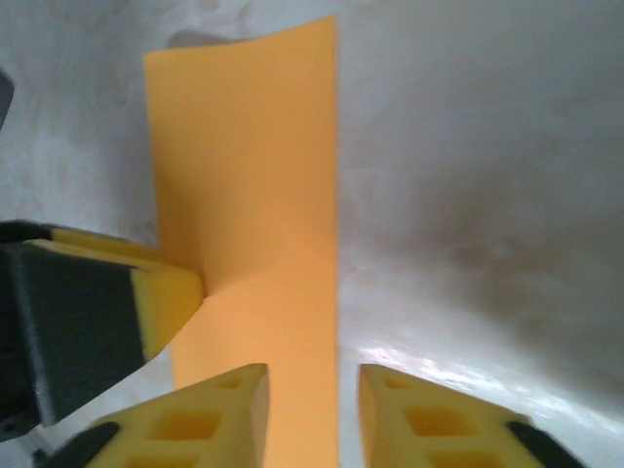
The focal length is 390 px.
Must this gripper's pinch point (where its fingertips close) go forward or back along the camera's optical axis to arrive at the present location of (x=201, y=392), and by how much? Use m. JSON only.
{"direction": "back", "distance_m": 0.018}

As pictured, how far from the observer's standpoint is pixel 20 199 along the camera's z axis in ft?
1.157

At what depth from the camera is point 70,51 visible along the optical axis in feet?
0.770

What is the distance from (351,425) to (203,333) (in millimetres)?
88

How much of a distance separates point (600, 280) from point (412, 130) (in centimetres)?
5.9

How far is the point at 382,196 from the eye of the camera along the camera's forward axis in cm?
11.8

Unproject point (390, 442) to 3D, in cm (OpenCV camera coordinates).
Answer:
(1.2, 3.2, 6.1)

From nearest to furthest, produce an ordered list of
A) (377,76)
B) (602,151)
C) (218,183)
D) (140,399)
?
1. (602,151)
2. (377,76)
3. (218,183)
4. (140,399)

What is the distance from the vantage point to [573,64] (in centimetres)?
8.3

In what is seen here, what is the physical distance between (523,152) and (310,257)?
76 mm

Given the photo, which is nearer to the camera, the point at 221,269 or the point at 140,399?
the point at 221,269

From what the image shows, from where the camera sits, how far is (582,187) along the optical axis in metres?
0.086

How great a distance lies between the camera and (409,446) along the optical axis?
0.058m

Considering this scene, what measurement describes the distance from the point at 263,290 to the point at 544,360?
101 millimetres

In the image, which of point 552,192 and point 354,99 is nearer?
point 552,192

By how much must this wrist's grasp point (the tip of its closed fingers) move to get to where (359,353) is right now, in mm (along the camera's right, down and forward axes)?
(16, 5, 41)

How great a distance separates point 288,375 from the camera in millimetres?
158

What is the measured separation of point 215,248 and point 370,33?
0.108 metres

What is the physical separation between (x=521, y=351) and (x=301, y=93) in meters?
0.103

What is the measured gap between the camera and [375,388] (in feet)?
0.251

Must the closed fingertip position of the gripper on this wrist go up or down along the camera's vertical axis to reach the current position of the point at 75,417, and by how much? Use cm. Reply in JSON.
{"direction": "down", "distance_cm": 13.6}

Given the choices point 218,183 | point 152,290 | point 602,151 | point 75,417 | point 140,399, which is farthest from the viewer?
point 75,417

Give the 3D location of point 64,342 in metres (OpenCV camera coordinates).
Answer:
(-0.080, 0.034, 0.123)

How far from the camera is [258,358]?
0.168 m

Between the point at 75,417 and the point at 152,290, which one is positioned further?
the point at 75,417

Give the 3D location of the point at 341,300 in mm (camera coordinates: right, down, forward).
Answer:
(10, 22, 135)

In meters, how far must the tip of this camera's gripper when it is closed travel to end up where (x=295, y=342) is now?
0.060
